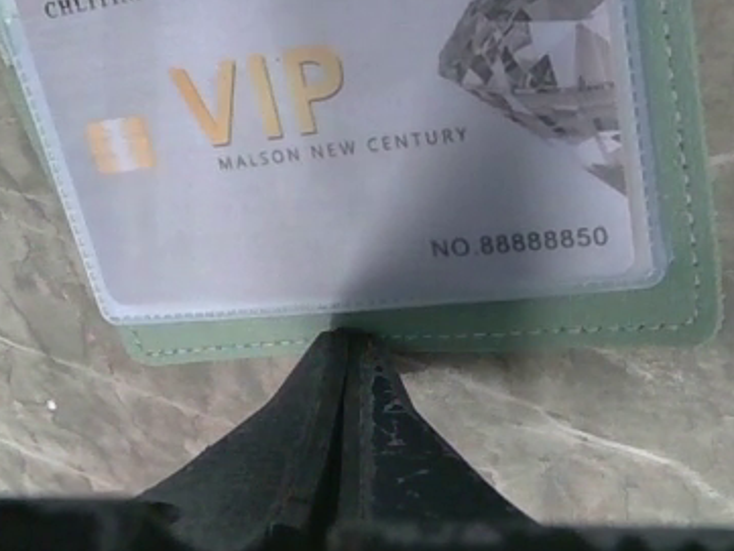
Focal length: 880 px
What's the depth of point column 393, row 297 in this frame? Answer in a sentence.

It's 0.138 m away.

Point column 515, row 458 or point column 643, row 281: which one is nearer the camera? Tell me briefly.

Going with point column 643, row 281.

Which of point column 505, row 118 and point column 425, row 383 is the camera farther from? Answer in a sentence.

Point column 425, row 383 is the more distant one.

From the camera, how far is point column 177, row 72? Tell me briefly.

Looks like 0.129 m.

please estimate depth for point column 688, row 163
Tell me briefly.

About 0.119 m from the camera.

Estimate the real-world distance between point column 643, row 281 and point column 688, row 163. Tell me briefly.

Approximately 0.019 m.

